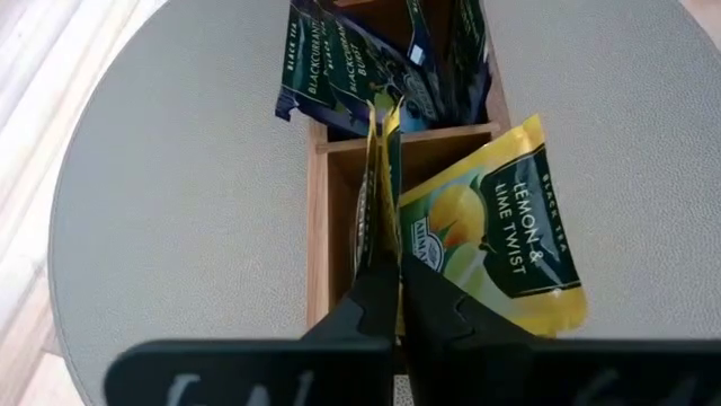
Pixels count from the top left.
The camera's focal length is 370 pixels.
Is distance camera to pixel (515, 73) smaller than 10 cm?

No

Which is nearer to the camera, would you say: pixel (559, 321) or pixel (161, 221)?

Pixel (559, 321)

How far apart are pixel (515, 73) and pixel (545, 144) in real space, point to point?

About 4.6 cm

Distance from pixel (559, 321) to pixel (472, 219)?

About 4.0 cm

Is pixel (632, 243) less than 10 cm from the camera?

No

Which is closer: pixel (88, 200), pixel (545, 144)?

Pixel (545, 144)

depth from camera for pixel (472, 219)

About 12.3 cm

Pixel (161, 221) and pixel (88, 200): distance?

About 5.6 cm

